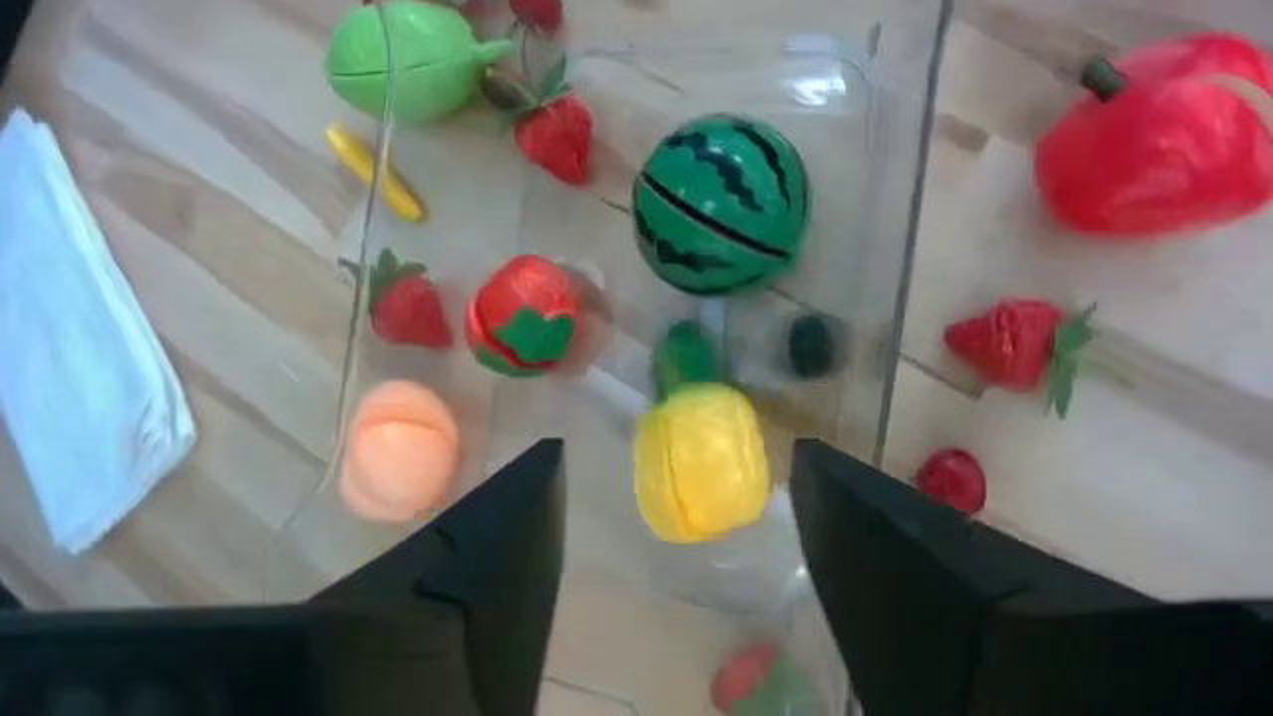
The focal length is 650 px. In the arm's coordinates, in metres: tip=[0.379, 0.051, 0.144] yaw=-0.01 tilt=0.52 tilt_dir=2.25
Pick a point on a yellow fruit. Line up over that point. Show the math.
Yellow fruit: at (701, 462)
Going straight down, the gripper lands at: (795, 418)
Gap right in the picture ≈ -0.026 m
Gap up in the picture ≈ -0.012 m
Picture right, in the arm's axes = (cos(yaw), sin(yaw)) = (cos(-0.01), sin(-0.01)) = (1.000, -0.010)
Picture up, in the arm's axes = (-sin(yaw), cos(yaw)) = (0.010, 1.000)
Move = gap right * picture right + gap up * picture up = -0.026 * (1.000, -0.010) + (-0.012) * (0.010, 1.000) = (-0.026, -0.012) m
New position = tip + move = (0.379, 0.051) + (-0.026, -0.012) = (0.353, 0.039) m
Distance to move = sqrt((-0.026)^2 + (-0.012)^2) = 0.029 m
Already lined up (within 0.02 m)? 0.029 >= 0.02, so no
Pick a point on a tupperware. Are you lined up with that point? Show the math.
Tupperware: at (906, 219)
Going straight down, the gripper lands at: (795, 418)
Gap right in the picture ≈ 0.040 m
Gap up in the picture ≈ 0.075 m
Picture right, in the arm's axes = (cos(yaw), sin(yaw)) = (cos(-0.01), sin(-0.01)) = (1.000, -0.010)
Picture up, in the arm's axes = (-sin(yaw), cos(yaw)) = (0.010, 1.000)
Move = gap right * picture right + gap up * picture up = 0.040 * (1.000, -0.010) + 0.075 * (0.010, 1.000) = (0.041, 0.075) m
New position = tip + move = (0.379, 0.051) + (0.041, 0.075) = (0.420, 0.126) m
Distance to move = sqrt(0.041^2 + 0.075^2) = 0.085 m
Lined up (within 0.02 m)? 0.085 >= 0.02, so no
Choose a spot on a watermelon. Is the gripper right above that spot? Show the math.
Watermelon: at (721, 203)
Going straight down, the gripper lands at: (795, 418)
Gap right in the picture ≈ -0.016 m
Gap up in the picture ≈ 0.069 m
Picture right, in the arm's axes = (cos(yaw), sin(yaw)) = (cos(-0.01), sin(-0.01)) = (1.000, -0.010)
Picture up, in the arm's axes = (-sin(yaw), cos(yaw)) = (0.010, 1.000)
Move = gap right * picture right + gap up * picture up = -0.016 * (1.000, -0.010) + 0.069 * (0.010, 1.000) = (-0.015, 0.069) m
New position = tip + move = (0.379, 0.051) + (-0.015, 0.069) = (0.364, 0.120) m
Distance to move = sqrt((-0.015)^2 + 0.069^2) = 0.071 m
Lined up (within 0.02 m)? 0.071 >= 0.02, so no
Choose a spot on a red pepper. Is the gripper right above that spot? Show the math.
Red pepper: at (1166, 138)
Going straight down, the gripper lands at: (795, 418)
Gap right in the picture ≈ 0.105 m
Gap up in the picture ≈ 0.081 m
Picture right, in the arm's axes = (cos(yaw), sin(yaw)) = (cos(-0.01), sin(-0.01)) = (1.000, -0.010)
Picture up, in the arm's axes = (-sin(yaw), cos(yaw)) = (0.010, 1.000)
Move = gap right * picture right + gap up * picture up = 0.105 * (1.000, -0.010) + 0.081 * (0.010, 1.000) = (0.106, 0.080) m
New position = tip + move = (0.379, 0.051) + (0.106, 0.080) = (0.485, 0.131) m
Distance to move = sqrt(0.106^2 + 0.080^2) = 0.133 m
Lined up (within 0.02 m)? 0.133 >= 0.02, so no
